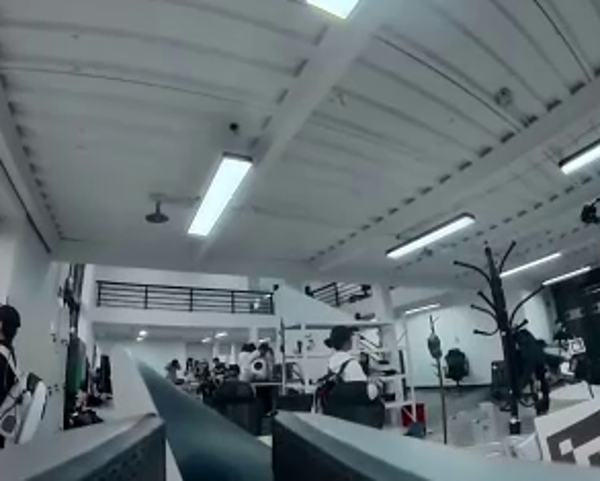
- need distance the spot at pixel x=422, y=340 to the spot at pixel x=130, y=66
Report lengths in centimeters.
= 521.9
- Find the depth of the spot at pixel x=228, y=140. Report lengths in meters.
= 2.195
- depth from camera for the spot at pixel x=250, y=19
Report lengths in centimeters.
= 139.3
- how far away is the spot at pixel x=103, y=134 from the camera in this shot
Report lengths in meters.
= 1.856
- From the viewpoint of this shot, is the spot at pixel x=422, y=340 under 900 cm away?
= Yep.
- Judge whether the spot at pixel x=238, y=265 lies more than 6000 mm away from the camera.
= Nope.
